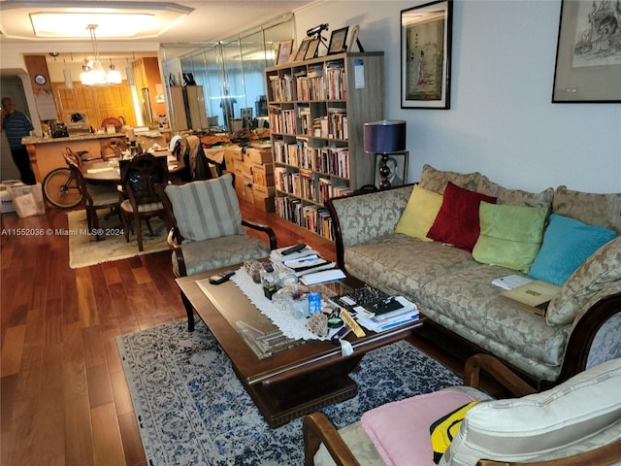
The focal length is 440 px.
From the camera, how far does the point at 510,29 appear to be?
2.78m

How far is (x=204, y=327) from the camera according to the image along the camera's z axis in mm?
2965

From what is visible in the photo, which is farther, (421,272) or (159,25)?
(159,25)

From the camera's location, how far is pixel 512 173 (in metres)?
2.96

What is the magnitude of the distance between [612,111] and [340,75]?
224 cm

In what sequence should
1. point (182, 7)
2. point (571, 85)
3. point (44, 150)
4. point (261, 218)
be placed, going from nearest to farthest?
1. point (571, 85)
2. point (182, 7)
3. point (261, 218)
4. point (44, 150)

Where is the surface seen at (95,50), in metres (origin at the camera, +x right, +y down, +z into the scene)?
(-3.39, -2.87, 6.88)

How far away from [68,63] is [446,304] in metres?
12.1

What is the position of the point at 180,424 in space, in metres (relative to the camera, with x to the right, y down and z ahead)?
(-0.62, 0.91, 2.08)

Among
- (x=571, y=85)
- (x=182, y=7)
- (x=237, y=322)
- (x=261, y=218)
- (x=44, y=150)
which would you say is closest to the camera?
(x=237, y=322)

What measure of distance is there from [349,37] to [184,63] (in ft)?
17.8

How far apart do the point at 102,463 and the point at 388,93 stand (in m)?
3.51

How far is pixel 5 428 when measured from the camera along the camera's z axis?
2.14 m

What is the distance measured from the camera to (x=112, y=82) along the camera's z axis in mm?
6176

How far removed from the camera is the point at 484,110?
3.08m

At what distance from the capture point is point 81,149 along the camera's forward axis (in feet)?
23.6

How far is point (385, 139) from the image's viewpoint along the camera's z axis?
3.50m

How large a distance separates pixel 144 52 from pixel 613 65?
8.43 m

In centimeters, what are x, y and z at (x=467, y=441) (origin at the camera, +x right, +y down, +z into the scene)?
(33, 43, 91)

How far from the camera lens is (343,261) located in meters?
3.23

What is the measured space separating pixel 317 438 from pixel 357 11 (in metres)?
3.97

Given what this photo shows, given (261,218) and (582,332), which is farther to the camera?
(261,218)

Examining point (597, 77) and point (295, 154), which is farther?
point (295, 154)
